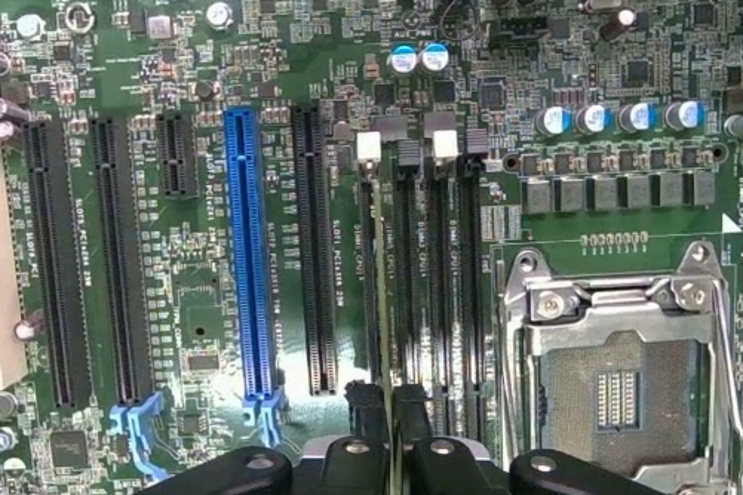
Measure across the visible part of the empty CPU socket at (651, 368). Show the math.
True span: about 6.5 cm
Endpoints: (532, 373), (733, 366)
Apparent span = sqrt((733 - 532)^2 + (373 - 366)^2) = 201 px
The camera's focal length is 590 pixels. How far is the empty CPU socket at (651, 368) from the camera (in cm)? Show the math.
Distance from the camera = focal length * true span / apparent span = 590 * 6.5 / 201 = 19.1 cm
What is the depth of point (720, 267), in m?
0.190
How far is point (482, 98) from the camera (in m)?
0.183
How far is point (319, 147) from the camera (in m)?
0.178
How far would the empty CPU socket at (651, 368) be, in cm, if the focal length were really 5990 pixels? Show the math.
Distance from the camera = focal length * true span / apparent span = 5990 * 6.5 / 201 = 193.7 cm
